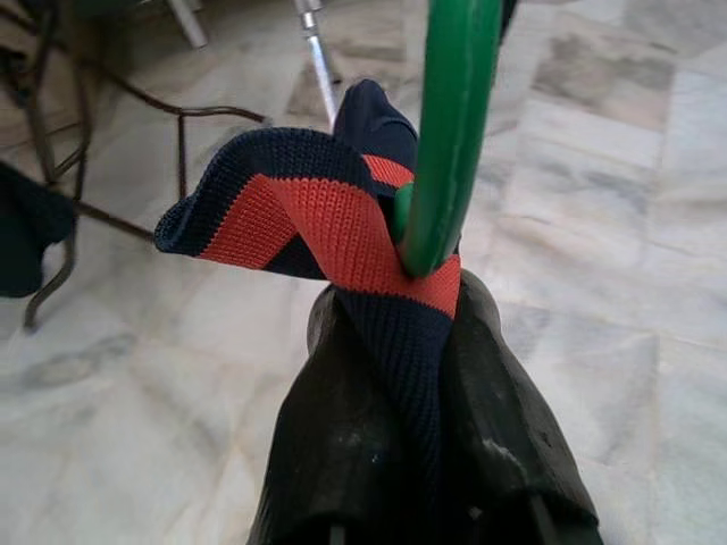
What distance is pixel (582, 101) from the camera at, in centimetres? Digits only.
111

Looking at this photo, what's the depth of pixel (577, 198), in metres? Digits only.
0.97

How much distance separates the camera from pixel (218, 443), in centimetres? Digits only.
86

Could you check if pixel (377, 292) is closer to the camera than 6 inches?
yes

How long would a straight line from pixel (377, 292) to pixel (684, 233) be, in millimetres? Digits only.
1053

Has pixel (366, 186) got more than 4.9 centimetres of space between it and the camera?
yes

